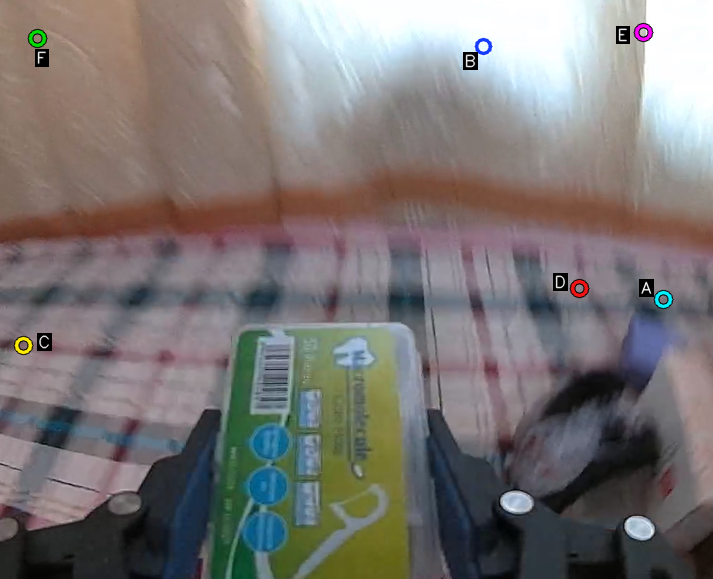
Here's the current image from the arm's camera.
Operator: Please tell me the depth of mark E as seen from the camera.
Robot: Roughly 8.2 inches
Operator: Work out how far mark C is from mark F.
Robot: Roughly 8.8 inches
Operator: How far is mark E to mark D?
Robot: Roughly 7.4 inches
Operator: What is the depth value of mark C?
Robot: Roughly 8.4 inches
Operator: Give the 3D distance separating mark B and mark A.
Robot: Roughly 8.6 inches
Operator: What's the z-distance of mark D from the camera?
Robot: Roughly 10.4 inches
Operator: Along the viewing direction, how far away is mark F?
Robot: Roughly 8.4 inches
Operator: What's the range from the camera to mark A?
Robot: Roughly 10.1 inches
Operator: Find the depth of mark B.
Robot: Roughly 10.2 inches
